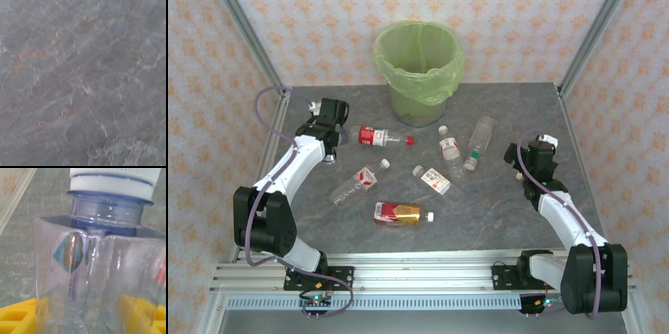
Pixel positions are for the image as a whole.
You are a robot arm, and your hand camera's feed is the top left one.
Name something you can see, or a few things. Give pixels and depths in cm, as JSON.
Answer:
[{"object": "grey table", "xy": [98, 75], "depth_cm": 26.8}]

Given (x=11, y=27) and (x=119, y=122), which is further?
(x=11, y=27)

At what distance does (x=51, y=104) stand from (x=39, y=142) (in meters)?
0.04

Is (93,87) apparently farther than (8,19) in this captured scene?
No

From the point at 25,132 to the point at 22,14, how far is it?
0.15 meters

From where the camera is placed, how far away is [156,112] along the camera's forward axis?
243 mm

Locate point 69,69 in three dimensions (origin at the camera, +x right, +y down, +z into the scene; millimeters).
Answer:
(-14, -13, 274)

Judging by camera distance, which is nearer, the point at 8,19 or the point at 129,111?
the point at 129,111

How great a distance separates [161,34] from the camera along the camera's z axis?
288mm

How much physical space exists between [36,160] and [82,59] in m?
0.11

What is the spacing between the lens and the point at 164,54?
10.83 inches

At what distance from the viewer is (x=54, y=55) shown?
284 millimetres

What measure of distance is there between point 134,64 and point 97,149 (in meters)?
0.09

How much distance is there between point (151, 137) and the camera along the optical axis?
0.762 ft

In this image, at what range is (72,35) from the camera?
0.974ft

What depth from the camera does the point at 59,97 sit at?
258 millimetres

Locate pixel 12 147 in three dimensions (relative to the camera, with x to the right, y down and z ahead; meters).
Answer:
(-0.060, 0.055, 0.234)

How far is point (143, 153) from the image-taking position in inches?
8.87
